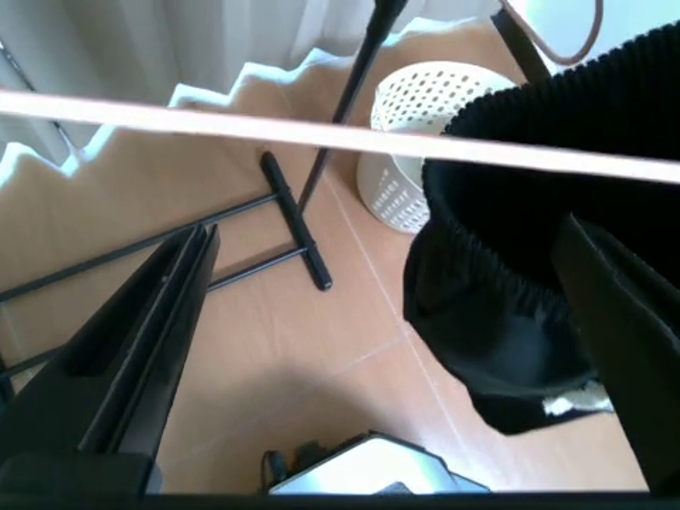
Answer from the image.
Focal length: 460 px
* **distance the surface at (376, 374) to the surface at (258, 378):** 12.0 inches
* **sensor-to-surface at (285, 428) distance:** 44.3 inches
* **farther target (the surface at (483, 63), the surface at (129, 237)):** the surface at (483, 63)
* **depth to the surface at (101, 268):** 44.5 inches
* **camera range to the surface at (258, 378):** 45.0 inches
